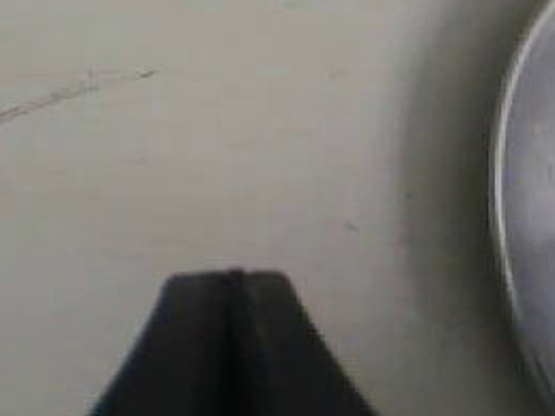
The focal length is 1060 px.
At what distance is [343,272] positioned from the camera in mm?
304

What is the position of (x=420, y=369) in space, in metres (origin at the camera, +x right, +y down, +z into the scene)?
(0.040, 0.045, 0.312)

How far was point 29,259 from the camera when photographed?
0.26 meters

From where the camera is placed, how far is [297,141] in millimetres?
303

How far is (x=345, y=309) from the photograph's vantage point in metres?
0.30

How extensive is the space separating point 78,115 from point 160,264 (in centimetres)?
4.4

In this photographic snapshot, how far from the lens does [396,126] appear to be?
320 mm

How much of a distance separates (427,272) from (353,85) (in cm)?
5.8

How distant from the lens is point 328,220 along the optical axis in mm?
304

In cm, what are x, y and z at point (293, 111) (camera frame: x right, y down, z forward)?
(0.5, -2.8, 30.4)

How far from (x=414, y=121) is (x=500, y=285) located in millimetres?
53

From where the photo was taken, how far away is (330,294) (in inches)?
11.85

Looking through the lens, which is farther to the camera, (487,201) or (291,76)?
(487,201)

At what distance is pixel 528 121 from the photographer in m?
0.34

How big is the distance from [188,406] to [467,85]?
260mm

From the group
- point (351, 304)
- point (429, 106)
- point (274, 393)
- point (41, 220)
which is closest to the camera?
point (274, 393)

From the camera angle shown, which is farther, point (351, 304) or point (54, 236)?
point (351, 304)

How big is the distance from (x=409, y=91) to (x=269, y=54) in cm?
4.8

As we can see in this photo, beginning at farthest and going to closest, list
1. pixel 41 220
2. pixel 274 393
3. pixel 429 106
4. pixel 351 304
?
pixel 429 106
pixel 351 304
pixel 41 220
pixel 274 393

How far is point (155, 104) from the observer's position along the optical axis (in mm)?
284

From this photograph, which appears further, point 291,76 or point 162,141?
point 291,76

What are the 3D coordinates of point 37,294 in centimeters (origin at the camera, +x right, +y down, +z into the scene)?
(-5.9, 2.1, 26.3)

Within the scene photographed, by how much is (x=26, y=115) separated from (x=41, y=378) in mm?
65
